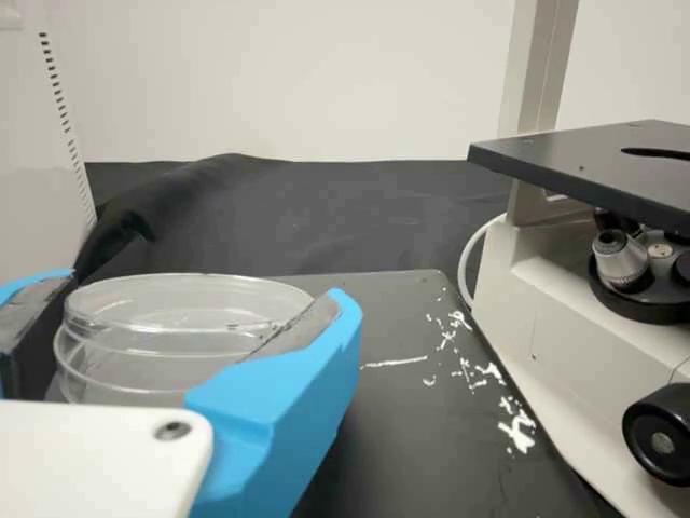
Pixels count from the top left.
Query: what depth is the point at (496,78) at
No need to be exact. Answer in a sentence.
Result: In this image, the depth of the point at (496,78) is roughly 0.98 metres.
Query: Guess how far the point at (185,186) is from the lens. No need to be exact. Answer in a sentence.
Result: From the viewpoint of this photo, the point at (185,186) is 0.78 metres away.
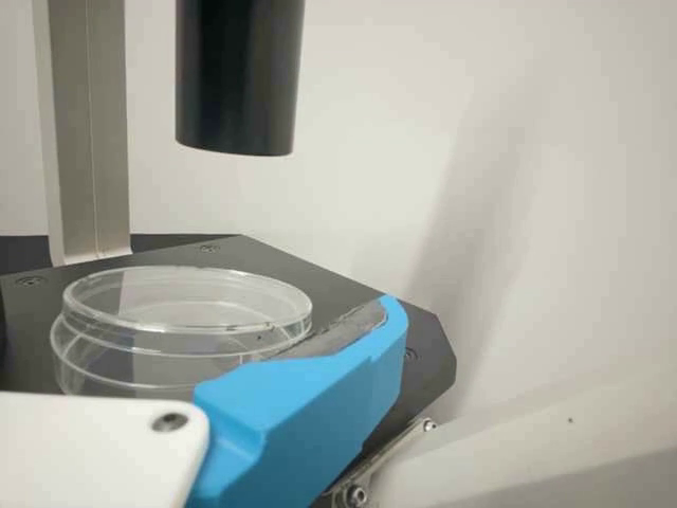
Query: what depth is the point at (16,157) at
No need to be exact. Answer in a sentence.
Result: In this image, the depth of the point at (16,157) is roughly 0.82 metres.
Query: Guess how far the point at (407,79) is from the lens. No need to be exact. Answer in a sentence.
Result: From the viewpoint of this photo, the point at (407,79) is 0.36 metres away.
